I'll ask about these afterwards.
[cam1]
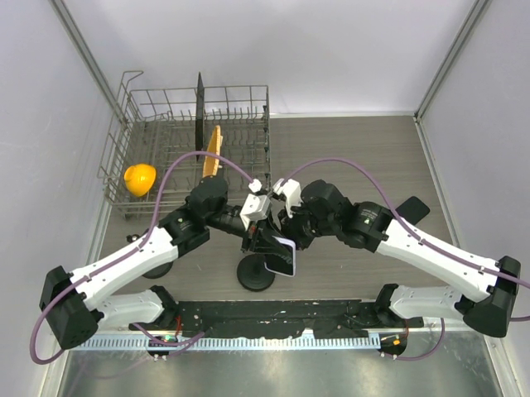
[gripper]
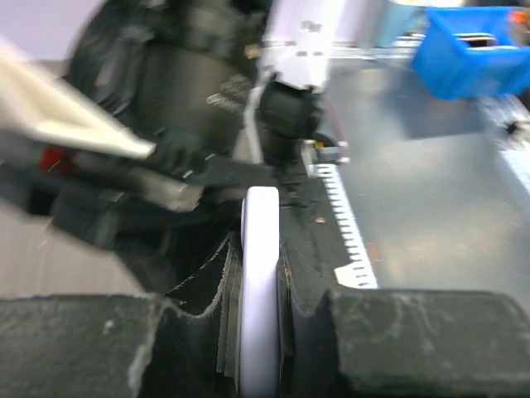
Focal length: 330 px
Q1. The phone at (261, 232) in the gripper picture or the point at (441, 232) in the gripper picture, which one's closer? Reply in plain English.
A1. It's the phone at (261, 232) in the gripper picture.

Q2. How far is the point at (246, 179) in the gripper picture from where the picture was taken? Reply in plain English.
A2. Looks like 13 centimetres.

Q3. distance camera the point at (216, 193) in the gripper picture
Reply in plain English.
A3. Maybe 13 centimetres.

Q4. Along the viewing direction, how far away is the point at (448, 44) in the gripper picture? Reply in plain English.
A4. Roughly 59 centimetres from the viewpoint.

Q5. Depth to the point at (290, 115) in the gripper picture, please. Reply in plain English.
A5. 41 centimetres from the camera.

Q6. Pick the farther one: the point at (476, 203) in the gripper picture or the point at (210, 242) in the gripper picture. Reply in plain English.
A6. The point at (476, 203) in the gripper picture is the more distant one.

